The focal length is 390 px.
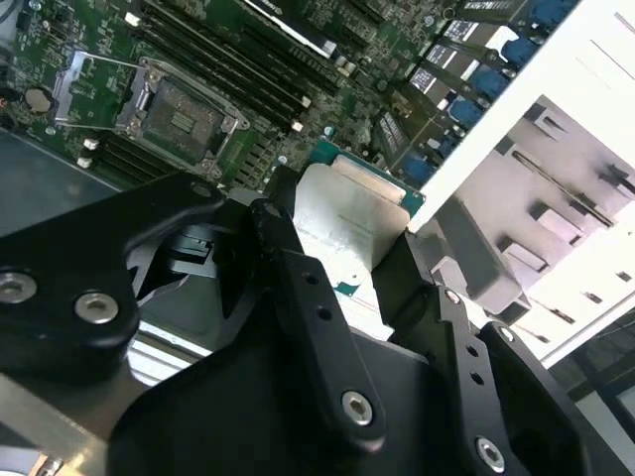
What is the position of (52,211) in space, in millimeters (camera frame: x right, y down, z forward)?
(-212, -20, 312)

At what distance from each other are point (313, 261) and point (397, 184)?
0.058m

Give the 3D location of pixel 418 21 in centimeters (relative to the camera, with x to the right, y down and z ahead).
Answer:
(8.0, -16.9, 30.6)

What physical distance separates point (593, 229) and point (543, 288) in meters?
0.088

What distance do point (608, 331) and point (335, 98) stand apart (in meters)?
1.778

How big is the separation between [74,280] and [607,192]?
0.468 meters

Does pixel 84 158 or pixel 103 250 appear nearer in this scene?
pixel 103 250

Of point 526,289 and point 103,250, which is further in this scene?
point 526,289

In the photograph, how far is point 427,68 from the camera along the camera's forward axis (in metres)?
0.297

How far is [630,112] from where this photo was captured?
1.169ft

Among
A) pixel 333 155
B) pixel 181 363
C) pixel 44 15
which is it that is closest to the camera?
pixel 333 155

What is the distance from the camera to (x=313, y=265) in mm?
90

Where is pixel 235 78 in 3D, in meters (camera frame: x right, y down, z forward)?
(-0.068, -0.133, 0.329)

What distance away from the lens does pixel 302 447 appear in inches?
2.41

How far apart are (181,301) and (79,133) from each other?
188mm

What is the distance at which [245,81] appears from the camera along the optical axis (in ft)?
1.085

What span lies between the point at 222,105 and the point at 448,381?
31.6 cm

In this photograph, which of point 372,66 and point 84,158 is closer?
point 372,66

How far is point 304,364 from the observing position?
0.219 feet

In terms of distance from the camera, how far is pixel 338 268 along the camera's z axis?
0.494ft

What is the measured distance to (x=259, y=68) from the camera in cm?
32.5

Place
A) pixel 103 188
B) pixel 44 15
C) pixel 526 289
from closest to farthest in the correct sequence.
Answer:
pixel 44 15
pixel 103 188
pixel 526 289

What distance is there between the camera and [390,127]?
301mm
